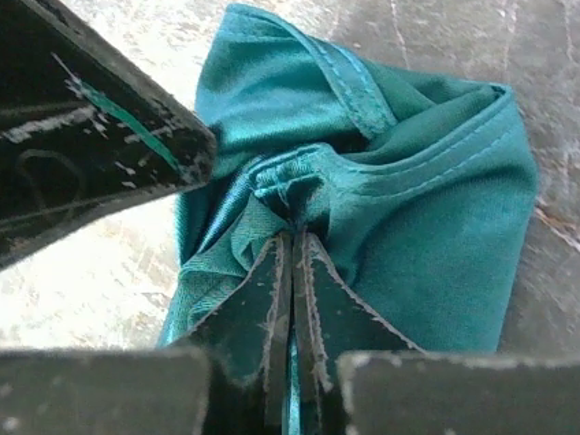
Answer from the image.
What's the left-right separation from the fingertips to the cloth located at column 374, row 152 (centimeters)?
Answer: right: 2
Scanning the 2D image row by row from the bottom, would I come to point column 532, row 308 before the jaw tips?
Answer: yes
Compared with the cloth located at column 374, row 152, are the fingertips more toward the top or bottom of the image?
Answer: bottom
